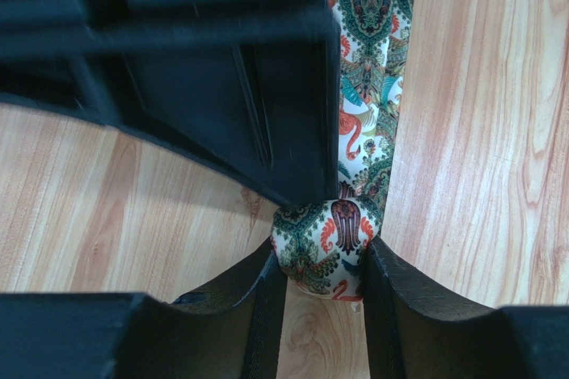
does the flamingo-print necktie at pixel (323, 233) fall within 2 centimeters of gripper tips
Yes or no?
no
